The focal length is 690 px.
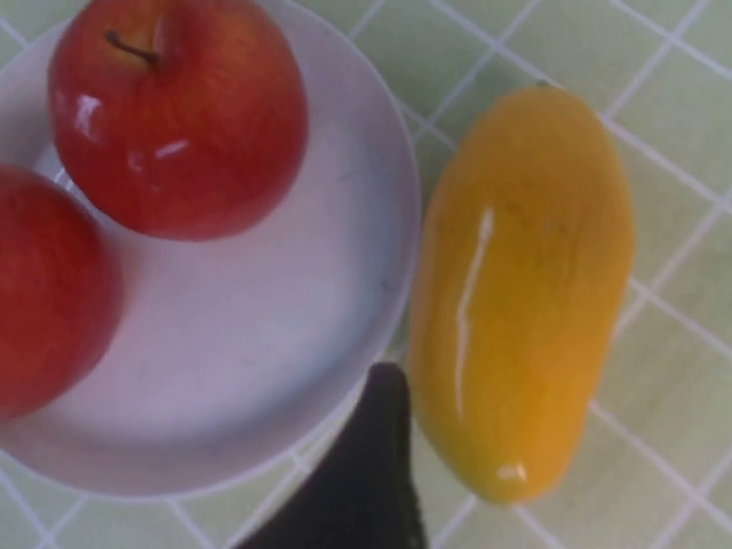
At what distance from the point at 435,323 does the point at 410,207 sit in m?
0.059

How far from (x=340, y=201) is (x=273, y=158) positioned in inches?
2.08

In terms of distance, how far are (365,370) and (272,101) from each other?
0.096 meters

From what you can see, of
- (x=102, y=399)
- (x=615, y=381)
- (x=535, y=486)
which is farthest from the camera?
(x=102, y=399)

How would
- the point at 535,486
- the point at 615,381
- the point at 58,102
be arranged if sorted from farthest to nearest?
the point at 615,381 → the point at 58,102 → the point at 535,486

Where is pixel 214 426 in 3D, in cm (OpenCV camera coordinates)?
(-5.5, 5.0, 25.7)

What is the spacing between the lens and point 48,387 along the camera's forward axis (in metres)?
0.215

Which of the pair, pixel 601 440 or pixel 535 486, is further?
pixel 601 440

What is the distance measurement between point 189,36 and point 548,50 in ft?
0.470

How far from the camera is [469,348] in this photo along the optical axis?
197 millimetres

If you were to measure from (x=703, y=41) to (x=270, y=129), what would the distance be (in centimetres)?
17.2

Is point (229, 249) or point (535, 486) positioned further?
point (229, 249)

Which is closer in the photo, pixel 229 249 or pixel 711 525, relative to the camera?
pixel 711 525

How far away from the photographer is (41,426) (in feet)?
0.873

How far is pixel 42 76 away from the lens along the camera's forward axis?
311mm

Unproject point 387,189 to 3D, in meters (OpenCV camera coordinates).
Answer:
(0.009, -0.037, 0.258)

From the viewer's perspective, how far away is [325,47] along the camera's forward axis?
0.926 feet

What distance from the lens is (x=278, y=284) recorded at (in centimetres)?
26.8

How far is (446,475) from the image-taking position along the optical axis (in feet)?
0.788

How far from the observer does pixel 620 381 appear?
24.0 cm

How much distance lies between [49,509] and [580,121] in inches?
9.11

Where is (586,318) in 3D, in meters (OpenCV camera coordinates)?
(0.063, 0.008, 0.198)

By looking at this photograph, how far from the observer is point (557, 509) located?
232 millimetres
